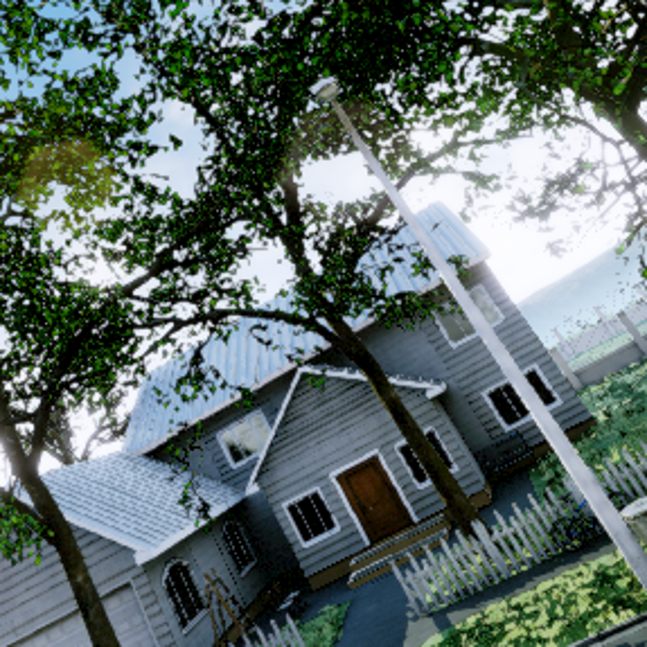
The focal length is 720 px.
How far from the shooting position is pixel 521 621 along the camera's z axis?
1407cm

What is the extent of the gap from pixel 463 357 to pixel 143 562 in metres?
12.6

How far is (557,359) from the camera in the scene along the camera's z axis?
37.0m

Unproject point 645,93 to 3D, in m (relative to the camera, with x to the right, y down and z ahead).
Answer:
(9.10, -6.81, 22.00)

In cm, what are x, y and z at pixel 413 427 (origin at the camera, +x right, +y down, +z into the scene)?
(195, 228, 1889)

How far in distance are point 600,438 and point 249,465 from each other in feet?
37.6

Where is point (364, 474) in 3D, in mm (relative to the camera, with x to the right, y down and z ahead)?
(970, 4351, 24049)

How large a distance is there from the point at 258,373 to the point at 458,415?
6967 millimetres

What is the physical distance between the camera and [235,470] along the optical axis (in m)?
27.8

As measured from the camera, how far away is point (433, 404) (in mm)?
23684

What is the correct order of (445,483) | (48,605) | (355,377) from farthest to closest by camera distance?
1. (355,377)
2. (48,605)
3. (445,483)

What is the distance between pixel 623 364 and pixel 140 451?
871 inches

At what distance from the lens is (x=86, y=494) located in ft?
72.1

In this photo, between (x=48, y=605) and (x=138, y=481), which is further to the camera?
(x=138, y=481)

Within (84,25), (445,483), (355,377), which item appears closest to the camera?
(84,25)

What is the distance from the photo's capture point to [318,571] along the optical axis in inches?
953

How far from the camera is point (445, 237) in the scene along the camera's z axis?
28.3 m

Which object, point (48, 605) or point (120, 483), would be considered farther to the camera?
point (120, 483)

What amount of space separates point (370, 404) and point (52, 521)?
11130 millimetres

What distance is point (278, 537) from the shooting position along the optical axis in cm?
2750

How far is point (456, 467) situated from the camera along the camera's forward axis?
23499 millimetres

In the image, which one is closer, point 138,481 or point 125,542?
point 125,542

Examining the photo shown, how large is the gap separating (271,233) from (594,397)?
21.0 metres
